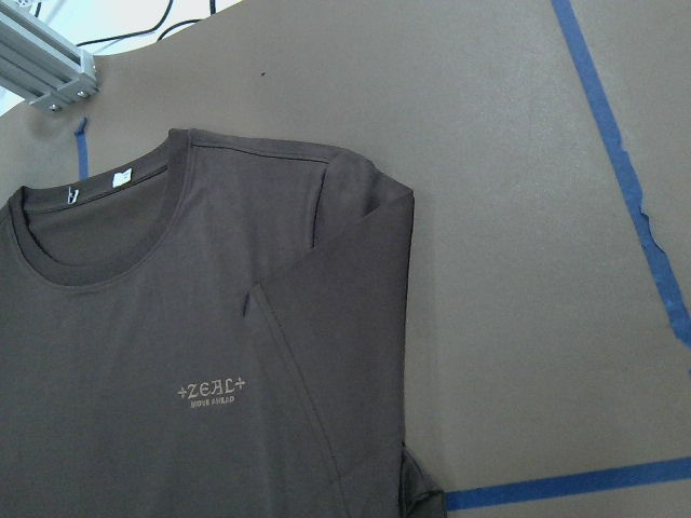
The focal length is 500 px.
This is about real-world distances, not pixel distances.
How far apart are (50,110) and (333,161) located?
0.952 feet

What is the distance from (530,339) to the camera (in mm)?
287

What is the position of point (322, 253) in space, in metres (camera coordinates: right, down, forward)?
(-0.017, -0.003, 0.338)

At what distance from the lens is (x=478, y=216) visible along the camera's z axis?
12.35 inches

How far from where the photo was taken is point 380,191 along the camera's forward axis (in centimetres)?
33.8

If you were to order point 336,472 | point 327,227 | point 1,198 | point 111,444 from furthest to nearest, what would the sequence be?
point 1,198, point 111,444, point 327,227, point 336,472

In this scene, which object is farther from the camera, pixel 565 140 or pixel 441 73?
pixel 441 73

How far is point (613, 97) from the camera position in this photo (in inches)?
11.84

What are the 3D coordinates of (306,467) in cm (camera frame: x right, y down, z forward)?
(-2.5, 13.1, 31.2)

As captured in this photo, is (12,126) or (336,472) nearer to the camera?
(336,472)

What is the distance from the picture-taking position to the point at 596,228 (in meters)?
0.288

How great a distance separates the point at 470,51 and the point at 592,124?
9.6 centimetres

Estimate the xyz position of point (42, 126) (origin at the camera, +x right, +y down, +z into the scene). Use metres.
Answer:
(-0.287, -0.123, 0.470)

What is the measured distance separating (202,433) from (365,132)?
239mm

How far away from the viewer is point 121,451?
0.363 m

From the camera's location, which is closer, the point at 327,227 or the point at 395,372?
the point at 395,372

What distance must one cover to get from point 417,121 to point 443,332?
0.476 feet

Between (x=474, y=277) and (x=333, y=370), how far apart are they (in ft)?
0.350

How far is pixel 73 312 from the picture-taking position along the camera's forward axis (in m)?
0.408

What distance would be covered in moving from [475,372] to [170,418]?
0.707 feet

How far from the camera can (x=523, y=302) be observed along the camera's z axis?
0.962ft

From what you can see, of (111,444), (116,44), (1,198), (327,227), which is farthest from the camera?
(116,44)

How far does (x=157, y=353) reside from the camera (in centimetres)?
37.1
